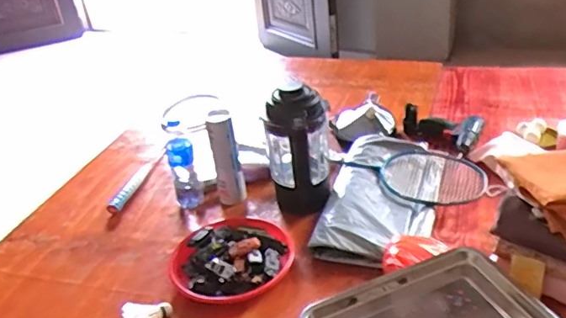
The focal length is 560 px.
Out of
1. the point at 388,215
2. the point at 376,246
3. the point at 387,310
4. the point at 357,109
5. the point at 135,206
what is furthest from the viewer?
the point at 357,109

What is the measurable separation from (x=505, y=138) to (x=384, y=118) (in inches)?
13.87

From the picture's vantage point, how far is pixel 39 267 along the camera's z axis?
123.6 centimetres

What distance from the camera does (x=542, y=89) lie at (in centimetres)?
170.3

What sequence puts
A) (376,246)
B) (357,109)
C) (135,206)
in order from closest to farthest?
(376,246) → (135,206) → (357,109)

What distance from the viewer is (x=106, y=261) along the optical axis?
1.245 metres

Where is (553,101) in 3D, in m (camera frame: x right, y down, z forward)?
(0.798, -0.170, 1.637)

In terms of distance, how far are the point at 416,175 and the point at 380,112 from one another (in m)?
0.309

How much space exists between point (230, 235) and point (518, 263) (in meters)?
0.581

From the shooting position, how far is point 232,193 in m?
1.357

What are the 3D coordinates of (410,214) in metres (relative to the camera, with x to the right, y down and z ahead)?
(0.283, 0.122, 1.235)

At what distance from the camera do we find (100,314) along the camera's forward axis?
3.587ft

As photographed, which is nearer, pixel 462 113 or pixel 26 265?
pixel 26 265

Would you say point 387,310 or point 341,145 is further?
point 341,145

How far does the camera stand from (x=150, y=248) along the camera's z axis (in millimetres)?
1268

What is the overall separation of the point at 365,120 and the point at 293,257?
0.587 meters

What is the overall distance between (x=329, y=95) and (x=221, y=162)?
2.020 feet

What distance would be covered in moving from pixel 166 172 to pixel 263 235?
464mm

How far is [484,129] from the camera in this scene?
4.942 ft

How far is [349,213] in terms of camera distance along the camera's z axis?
1212 mm

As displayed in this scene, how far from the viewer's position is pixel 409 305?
91.7 centimetres

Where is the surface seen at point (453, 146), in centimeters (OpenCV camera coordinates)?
(43.7, -3.1, 142.9)
